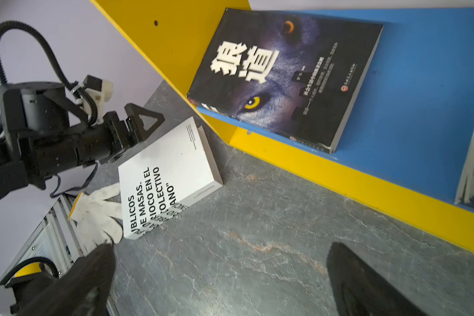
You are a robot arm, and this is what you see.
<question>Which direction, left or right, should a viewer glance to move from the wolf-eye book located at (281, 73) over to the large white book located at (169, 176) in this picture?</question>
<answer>Left</answer>
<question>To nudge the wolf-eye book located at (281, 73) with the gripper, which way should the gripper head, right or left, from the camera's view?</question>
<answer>Right</answer>
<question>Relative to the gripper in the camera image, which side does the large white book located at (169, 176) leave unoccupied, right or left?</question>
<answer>Right</answer>
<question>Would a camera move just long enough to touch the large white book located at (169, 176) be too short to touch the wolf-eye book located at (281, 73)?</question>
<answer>No</answer>
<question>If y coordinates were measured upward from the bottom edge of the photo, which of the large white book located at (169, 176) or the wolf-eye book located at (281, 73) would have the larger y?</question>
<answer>The wolf-eye book</answer>
